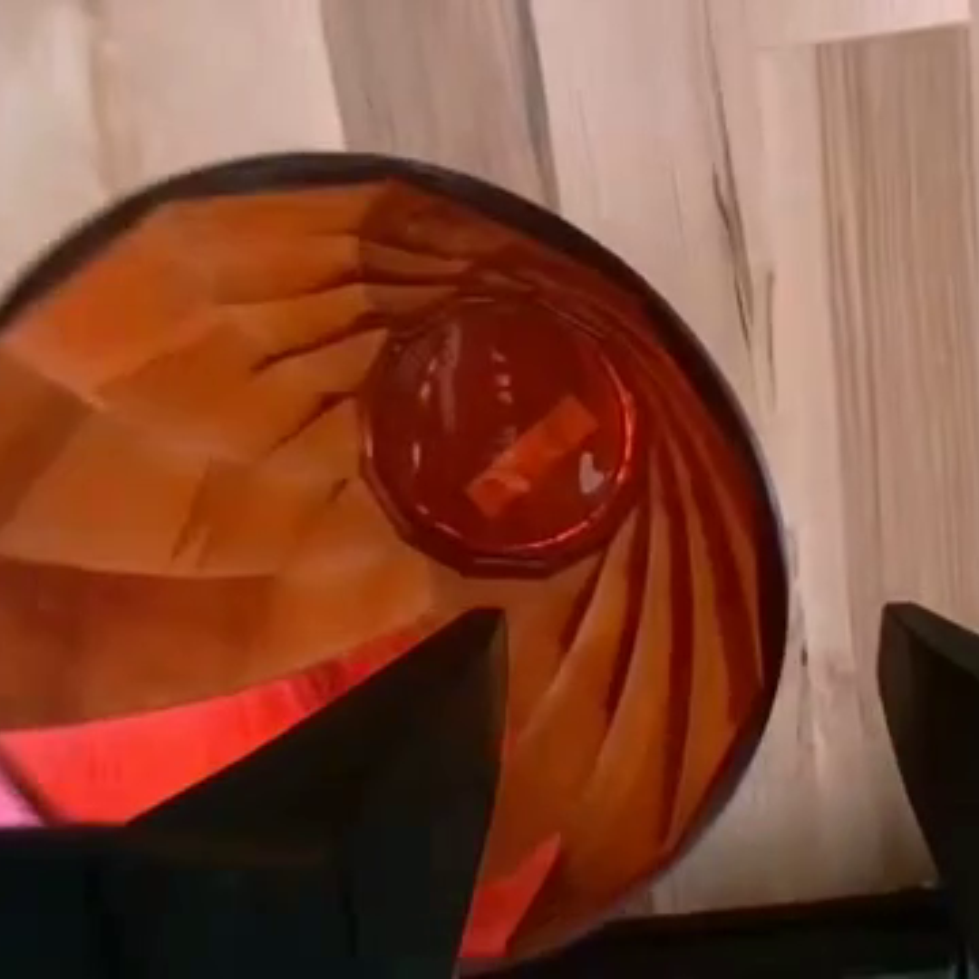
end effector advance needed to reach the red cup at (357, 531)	0.09 m
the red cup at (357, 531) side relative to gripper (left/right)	left
